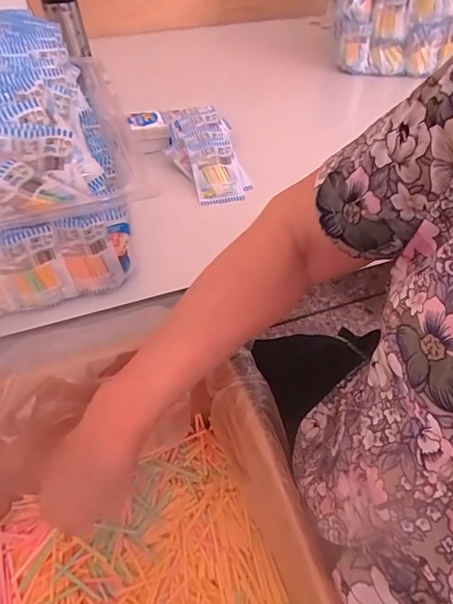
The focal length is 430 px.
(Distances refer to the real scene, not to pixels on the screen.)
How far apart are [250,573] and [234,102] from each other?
5.343ft

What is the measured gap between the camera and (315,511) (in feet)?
0.984

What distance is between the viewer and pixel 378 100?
966mm

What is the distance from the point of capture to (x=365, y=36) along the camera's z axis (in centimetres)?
91.4

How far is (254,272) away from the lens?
0.323 meters

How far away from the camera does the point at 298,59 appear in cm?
156.6

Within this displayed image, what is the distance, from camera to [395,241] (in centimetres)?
28.7

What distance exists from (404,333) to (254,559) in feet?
0.993

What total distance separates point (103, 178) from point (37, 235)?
0.293ft

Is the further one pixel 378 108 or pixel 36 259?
pixel 378 108

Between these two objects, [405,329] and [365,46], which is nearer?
[405,329]

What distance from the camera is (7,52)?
0.514 meters

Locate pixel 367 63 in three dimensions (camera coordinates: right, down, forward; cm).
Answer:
(32.1, -54.0, 95.6)

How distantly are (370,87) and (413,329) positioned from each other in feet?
3.041

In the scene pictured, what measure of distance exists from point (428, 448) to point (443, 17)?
38.05 inches

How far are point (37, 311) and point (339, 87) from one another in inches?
34.21

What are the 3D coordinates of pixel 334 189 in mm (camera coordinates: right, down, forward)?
(74, -77, 290)

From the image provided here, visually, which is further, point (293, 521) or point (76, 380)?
point (76, 380)

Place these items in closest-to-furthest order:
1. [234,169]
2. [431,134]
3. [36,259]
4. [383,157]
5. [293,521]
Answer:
[431,134] → [383,157] → [293,521] → [36,259] → [234,169]

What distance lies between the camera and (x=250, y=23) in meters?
1.466

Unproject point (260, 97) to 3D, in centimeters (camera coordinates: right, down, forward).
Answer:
(13.7, -80.0, 167.8)

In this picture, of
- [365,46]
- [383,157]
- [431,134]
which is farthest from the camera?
[365,46]

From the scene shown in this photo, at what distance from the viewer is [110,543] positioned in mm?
459
